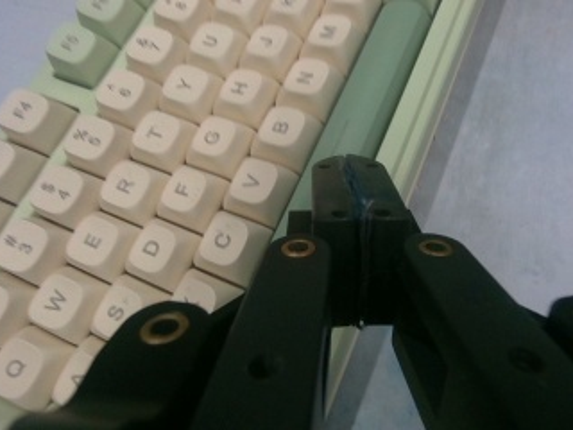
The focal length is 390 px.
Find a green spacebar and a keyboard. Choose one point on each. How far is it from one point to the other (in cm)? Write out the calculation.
Green spacebar: at (369, 95), depth ≈ 11.7 cm
Keyboard: at (129, 189), depth ≈ 11.7 cm
Difference across the image ≈ 7.7 cm
Depth difference = 11.7 - 11.7 = 0.0 cm
Straight-line distance = √(difference across the image² + depth difference²) = √(7.7² + 0.0²) = 7.7 cm
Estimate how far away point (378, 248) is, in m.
0.09
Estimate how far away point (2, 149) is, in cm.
12.2
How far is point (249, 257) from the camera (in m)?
0.11
